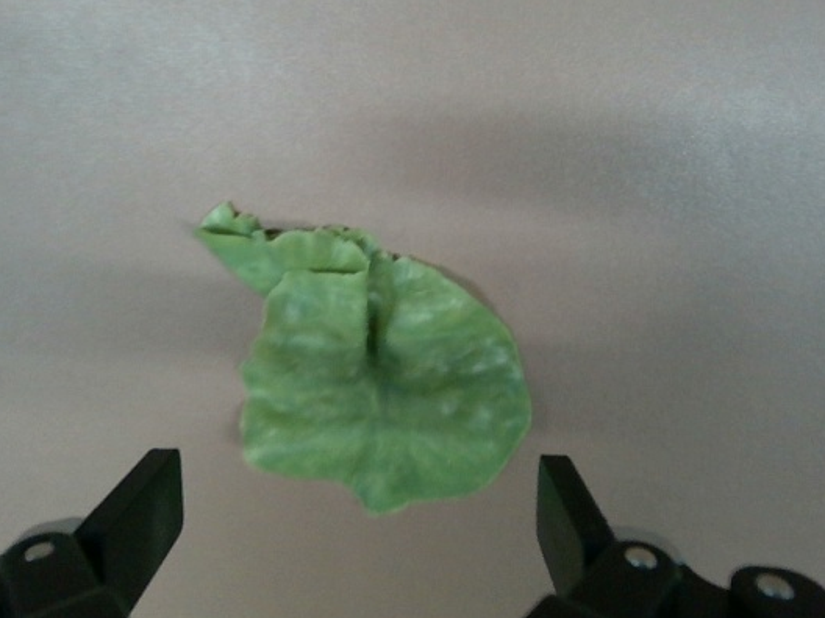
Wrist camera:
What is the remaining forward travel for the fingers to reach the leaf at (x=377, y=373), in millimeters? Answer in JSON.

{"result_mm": 69}

